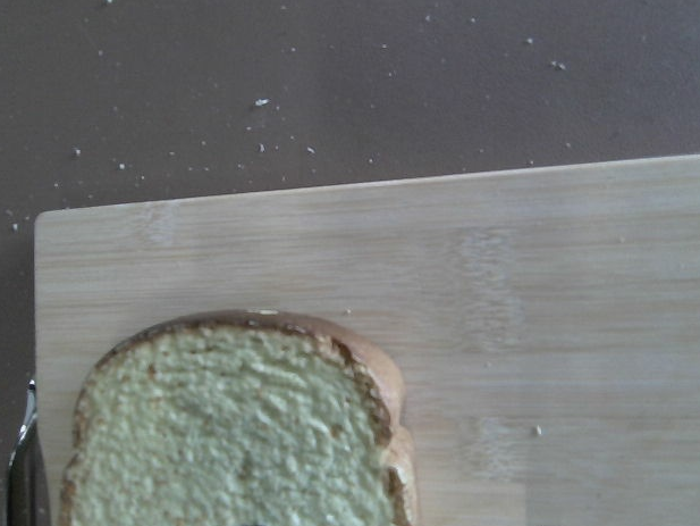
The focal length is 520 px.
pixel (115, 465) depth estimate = 165mm
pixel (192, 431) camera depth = 160mm
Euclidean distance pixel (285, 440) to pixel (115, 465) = 57mm
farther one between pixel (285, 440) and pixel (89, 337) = pixel (89, 337)
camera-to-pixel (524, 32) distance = 175mm
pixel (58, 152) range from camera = 214mm
